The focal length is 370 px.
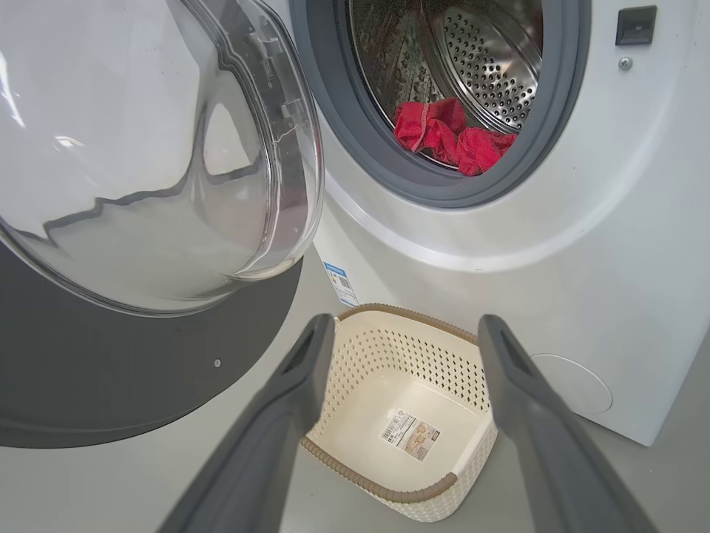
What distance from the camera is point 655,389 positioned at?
33.0cm

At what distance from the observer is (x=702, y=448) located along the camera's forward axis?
37.4 cm

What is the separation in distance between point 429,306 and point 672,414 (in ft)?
1.120

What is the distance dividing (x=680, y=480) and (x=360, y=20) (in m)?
0.678

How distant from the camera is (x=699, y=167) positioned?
0.209 meters

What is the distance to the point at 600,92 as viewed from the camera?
243 millimetres

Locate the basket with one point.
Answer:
(365, 474)

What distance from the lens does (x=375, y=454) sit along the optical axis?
50.1cm

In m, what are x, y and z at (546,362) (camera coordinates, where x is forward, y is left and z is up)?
(0.420, -0.234, -0.118)

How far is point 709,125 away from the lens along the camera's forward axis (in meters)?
0.193

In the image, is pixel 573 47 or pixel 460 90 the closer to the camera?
pixel 573 47

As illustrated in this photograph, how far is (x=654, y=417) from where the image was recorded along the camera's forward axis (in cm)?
35.0

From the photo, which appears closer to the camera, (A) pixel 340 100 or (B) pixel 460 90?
(A) pixel 340 100

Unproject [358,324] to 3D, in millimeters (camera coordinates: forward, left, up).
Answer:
(570, -5, -92)

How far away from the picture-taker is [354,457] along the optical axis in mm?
509

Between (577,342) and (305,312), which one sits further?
(305,312)

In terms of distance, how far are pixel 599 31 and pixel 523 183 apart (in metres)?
0.134

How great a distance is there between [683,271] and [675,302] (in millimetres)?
32
